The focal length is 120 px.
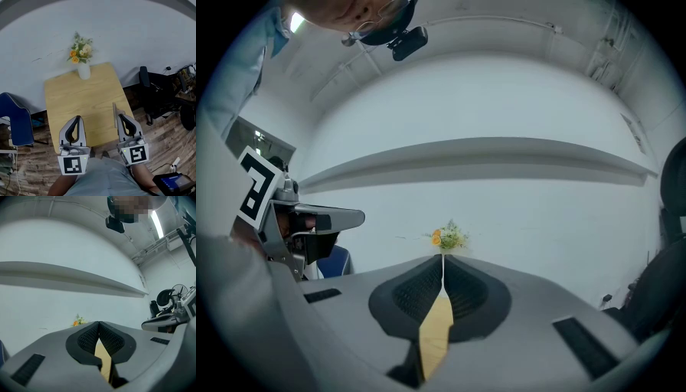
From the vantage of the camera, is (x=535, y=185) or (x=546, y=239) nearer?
(x=546, y=239)

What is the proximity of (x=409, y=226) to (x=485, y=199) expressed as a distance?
0.472m

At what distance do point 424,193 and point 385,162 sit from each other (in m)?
0.380

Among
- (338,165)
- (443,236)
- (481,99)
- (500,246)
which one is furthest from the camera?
(338,165)

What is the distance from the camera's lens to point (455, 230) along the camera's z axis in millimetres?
555

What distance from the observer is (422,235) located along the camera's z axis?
2.096ft

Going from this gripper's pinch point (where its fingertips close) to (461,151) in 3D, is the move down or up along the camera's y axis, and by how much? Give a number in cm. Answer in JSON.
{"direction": "up", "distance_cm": 31.1}

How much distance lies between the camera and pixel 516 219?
54.5 centimetres

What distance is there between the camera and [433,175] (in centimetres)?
71.4

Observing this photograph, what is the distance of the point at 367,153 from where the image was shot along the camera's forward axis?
26.54 inches

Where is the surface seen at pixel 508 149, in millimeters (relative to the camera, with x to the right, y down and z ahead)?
(378, -264, 586)

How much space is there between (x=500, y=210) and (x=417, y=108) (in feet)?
2.755

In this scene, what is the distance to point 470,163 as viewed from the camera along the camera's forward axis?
2.229ft

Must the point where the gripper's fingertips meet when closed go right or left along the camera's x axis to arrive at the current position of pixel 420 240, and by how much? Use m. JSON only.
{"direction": "left", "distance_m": 0.116}

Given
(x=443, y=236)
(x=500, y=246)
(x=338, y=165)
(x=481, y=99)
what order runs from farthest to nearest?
(x=338, y=165) → (x=481, y=99) → (x=500, y=246) → (x=443, y=236)

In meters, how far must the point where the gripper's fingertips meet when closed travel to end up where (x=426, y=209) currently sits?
0.571

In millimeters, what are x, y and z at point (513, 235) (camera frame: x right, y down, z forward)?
(370, 208, 529)

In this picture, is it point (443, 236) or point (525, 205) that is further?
point (525, 205)

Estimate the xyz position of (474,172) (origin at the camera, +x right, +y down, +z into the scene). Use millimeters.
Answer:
(189, -136, 660)

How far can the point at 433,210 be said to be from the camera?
65.9cm

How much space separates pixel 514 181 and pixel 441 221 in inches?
18.76

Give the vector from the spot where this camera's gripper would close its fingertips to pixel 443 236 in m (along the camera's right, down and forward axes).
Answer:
(0.010, 0.121, 0.364)

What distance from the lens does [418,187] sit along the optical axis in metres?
0.717

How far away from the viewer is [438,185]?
0.690 m

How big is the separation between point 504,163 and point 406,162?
2.113 feet

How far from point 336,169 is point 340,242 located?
0.662m

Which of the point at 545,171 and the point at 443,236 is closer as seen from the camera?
the point at 443,236
